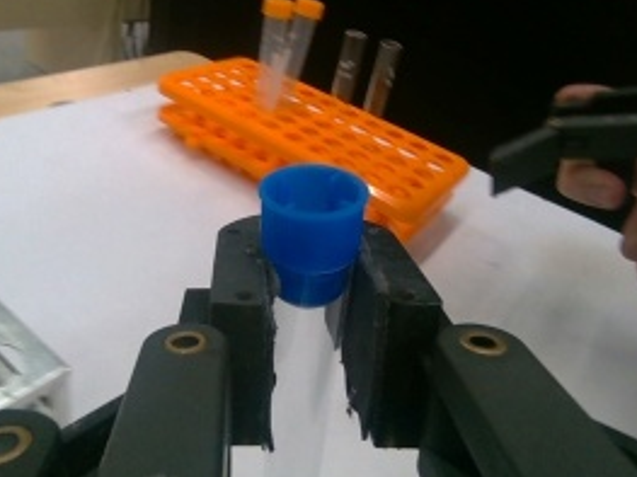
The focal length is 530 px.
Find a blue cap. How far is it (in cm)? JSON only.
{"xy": [313, 194], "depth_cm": 9.8}
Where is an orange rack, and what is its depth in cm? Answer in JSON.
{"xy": [316, 129], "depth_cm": 41.3}
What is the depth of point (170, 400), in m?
0.061
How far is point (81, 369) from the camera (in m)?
0.256
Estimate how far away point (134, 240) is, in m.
0.342
